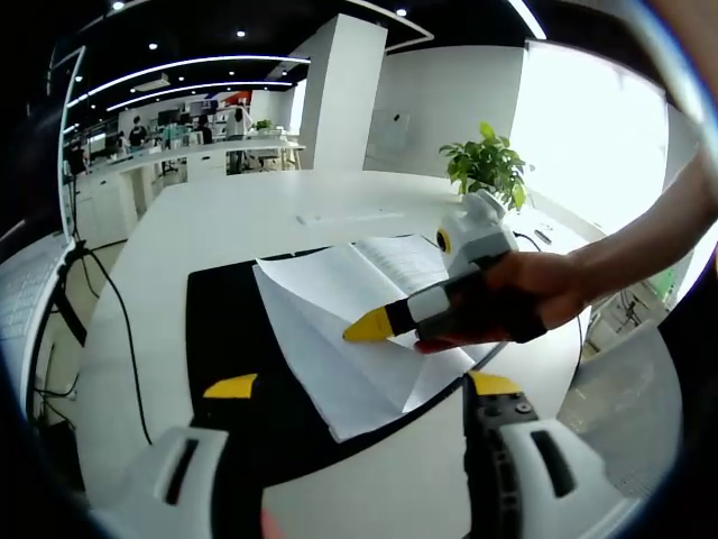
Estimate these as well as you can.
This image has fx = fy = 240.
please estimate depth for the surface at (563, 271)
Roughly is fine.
Around 0.14 m.
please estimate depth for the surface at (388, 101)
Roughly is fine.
Around 2.96 m.
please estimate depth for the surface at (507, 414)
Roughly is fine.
Around 0.07 m.
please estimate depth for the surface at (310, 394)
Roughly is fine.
Around 0.20 m.
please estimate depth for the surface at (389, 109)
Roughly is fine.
Around 3.00 m.
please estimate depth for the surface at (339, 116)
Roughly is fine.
Around 2.43 m.
